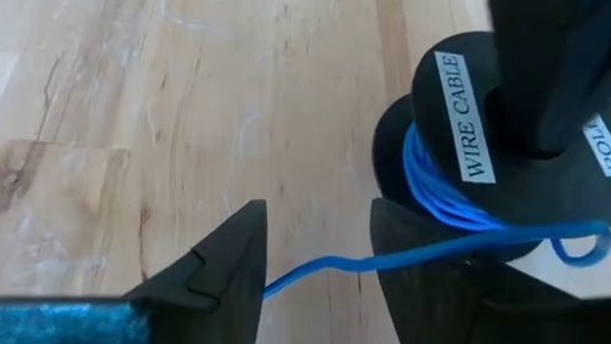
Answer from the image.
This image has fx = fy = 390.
Operator: Tell me the gap between the fingertips and the round black spool.
Robot: About 6.0 cm
